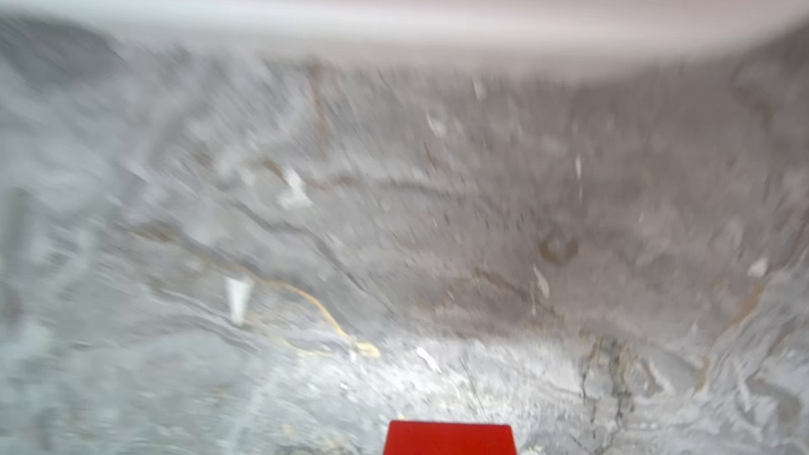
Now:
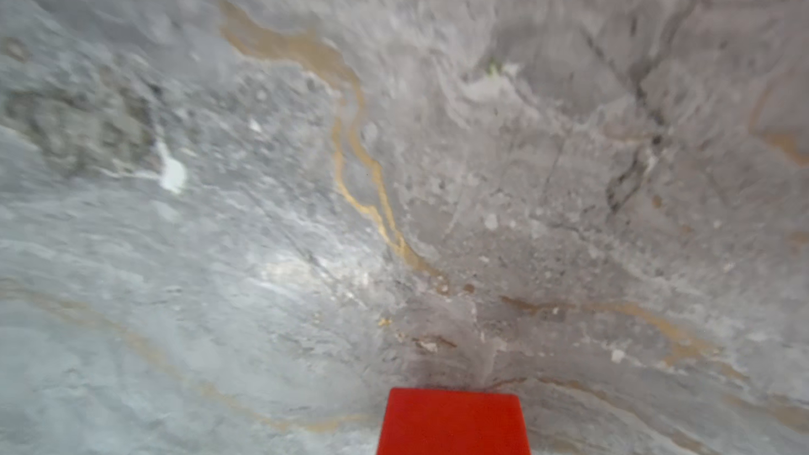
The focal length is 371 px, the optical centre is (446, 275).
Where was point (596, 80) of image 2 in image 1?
[579, 454]
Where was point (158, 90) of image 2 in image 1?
[359, 448]
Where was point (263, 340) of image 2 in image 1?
out of view
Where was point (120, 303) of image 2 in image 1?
out of view
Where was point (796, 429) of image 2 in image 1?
out of view
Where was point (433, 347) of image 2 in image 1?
out of view
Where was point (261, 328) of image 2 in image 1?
out of view
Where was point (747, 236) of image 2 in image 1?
out of view
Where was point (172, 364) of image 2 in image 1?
out of view
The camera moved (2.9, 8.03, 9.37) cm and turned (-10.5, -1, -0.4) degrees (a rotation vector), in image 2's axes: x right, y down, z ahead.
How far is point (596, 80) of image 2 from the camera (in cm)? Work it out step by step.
In image 1: (579, 454)
Lens distortion: small, but non-square pixels can throw off triangulation
Depth by eye: about 7.7 cm
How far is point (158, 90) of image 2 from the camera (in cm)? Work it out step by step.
In image 1: (359, 448)
Lens distortion: small, but non-square pixels can throw off triangulation
Depth by eye: about 8.5 cm
